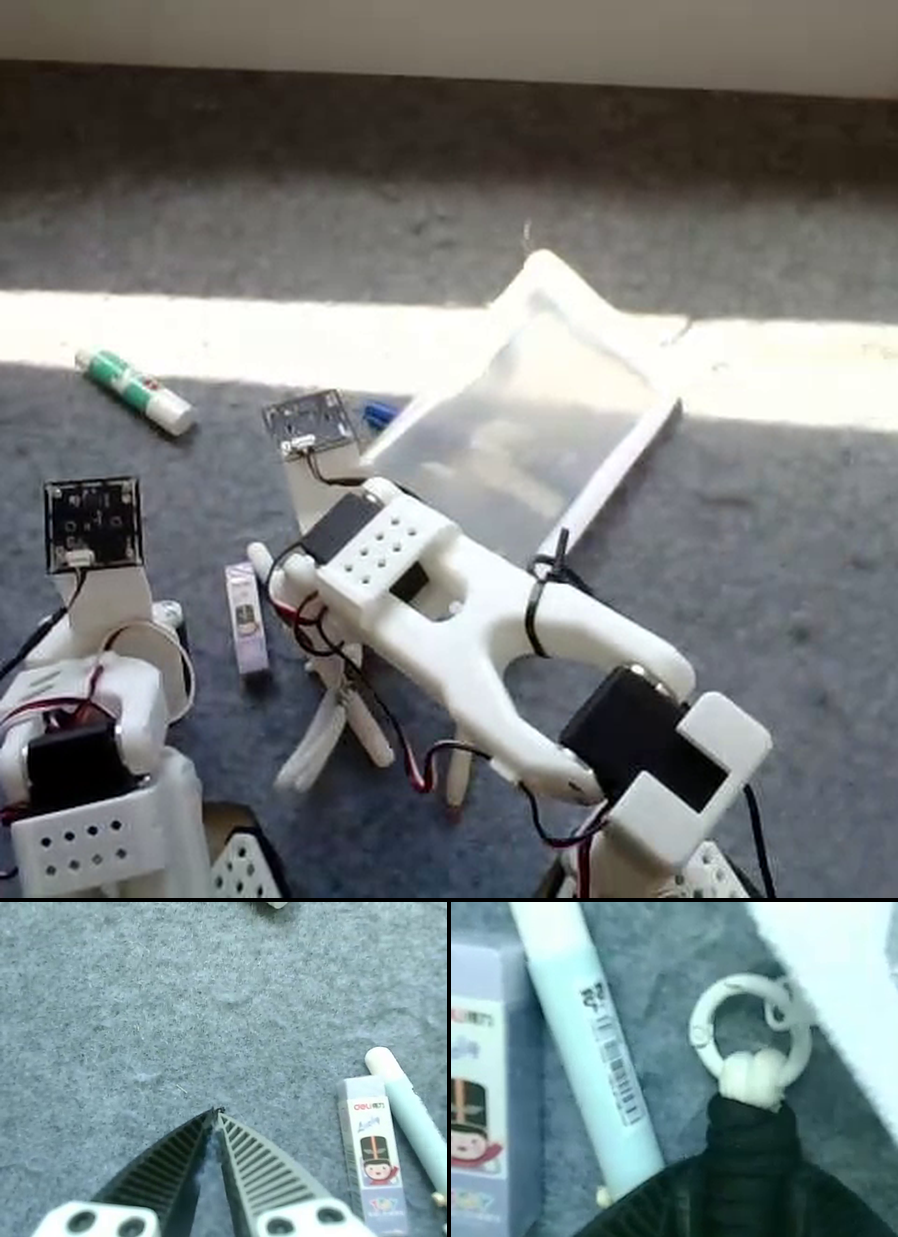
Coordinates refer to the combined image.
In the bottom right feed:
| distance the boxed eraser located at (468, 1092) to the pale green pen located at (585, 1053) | 2.1 centimeters |
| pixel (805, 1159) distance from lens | 11.6 centimeters |
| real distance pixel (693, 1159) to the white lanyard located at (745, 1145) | 1.3 centimeters |
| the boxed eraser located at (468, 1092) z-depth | 10.9 centimeters |
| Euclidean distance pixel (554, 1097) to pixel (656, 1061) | 2.3 centimeters |
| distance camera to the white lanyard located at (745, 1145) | 10.4 centimeters |
